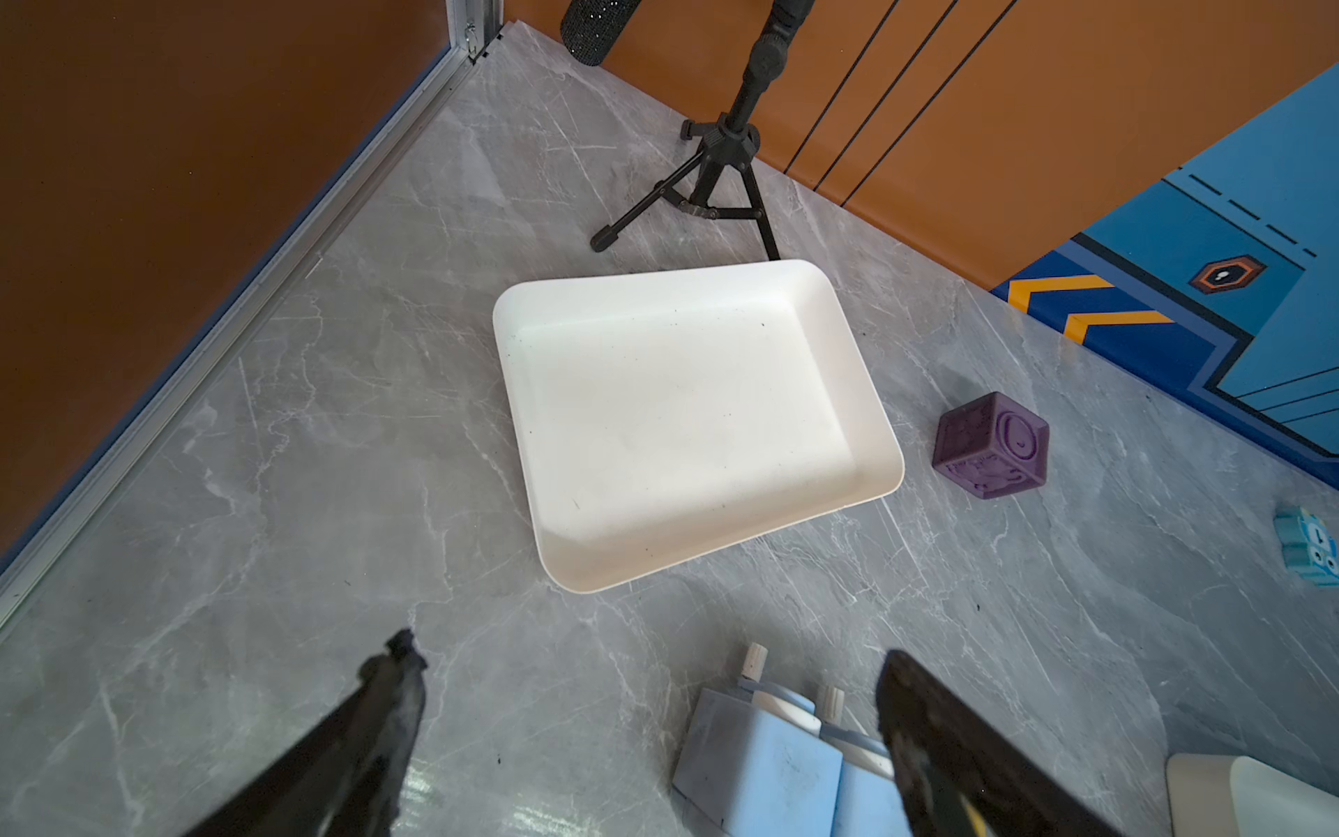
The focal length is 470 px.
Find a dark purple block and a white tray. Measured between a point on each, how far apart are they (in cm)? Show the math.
Dark purple block: at (992, 440), depth ≈ 36.7 cm
White tray: at (699, 420), depth ≈ 35.7 cm
Offset in the image plane ≈ 23.1 cm
Depth offset = 36.7 - 35.7 = 1.0 cm
Straight-line distance = sqrt(offset in the image plane^2 + depth offset^2) = sqrt(23.1^2 + 1.0^2) = 23.1 cm
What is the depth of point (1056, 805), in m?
0.061
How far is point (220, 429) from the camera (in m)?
0.268
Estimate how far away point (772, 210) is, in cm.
45.8
